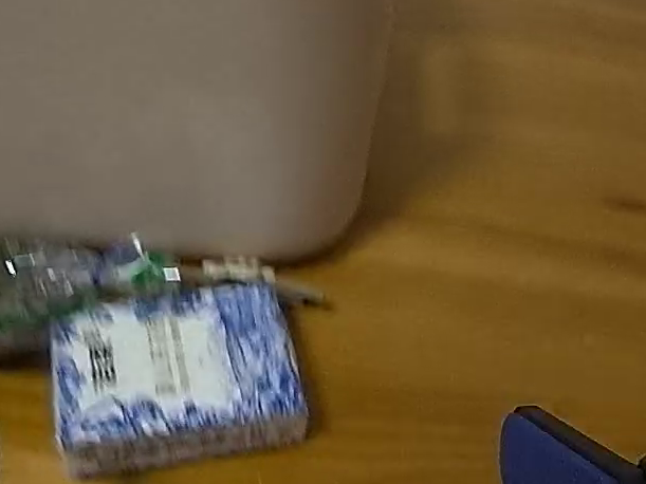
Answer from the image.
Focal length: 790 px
Operator: Which side should I shove the beige bin seen at (85, 11) from, right or left, so it slides out of the frame across the closer side edge?
A) left
B) right
Robot: B
Operator: From the viewpoint of someone looking out from the camera, is the beige bin seen at (85, 11) on their right or left?
A) left
B) right
Robot: A
